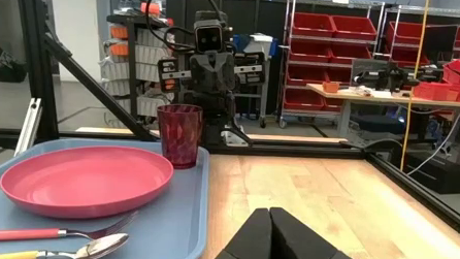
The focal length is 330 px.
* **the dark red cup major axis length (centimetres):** 12.4
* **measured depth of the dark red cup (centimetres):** 59.9
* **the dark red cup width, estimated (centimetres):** 7.5
